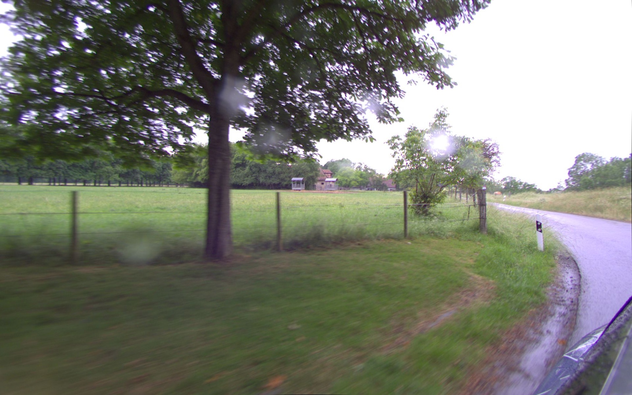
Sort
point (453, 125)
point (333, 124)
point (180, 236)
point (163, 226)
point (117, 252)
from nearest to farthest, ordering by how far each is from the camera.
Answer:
point (117, 252)
point (180, 236)
point (333, 124)
point (163, 226)
point (453, 125)

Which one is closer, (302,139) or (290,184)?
(302,139)

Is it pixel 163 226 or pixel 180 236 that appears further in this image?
pixel 163 226

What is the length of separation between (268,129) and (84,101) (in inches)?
188

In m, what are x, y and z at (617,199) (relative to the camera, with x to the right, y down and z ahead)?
(19.54, 0.36, 20.88)

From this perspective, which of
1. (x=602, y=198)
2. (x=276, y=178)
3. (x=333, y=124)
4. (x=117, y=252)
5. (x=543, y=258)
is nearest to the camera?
(x=117, y=252)

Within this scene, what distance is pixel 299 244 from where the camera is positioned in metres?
7.98

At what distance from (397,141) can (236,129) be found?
6903mm

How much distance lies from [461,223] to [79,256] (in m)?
9.56

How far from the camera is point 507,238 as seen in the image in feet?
29.8

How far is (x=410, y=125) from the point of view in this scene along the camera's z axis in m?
14.8

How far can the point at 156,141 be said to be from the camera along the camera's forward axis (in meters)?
8.81

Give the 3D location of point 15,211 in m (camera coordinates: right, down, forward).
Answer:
(-12.87, 0.73, 14.17)

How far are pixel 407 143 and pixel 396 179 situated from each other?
137 centimetres

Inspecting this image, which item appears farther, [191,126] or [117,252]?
[191,126]

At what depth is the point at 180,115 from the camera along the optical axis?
10.1 m

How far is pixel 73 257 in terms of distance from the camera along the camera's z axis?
6.29 m

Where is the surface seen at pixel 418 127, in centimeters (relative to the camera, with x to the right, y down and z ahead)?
(498, -297, 1530)

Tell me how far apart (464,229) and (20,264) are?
10276 mm

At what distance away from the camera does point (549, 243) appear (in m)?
8.44

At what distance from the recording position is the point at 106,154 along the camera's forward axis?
923 cm

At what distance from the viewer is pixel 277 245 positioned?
25.4 feet

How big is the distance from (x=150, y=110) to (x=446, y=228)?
882 centimetres
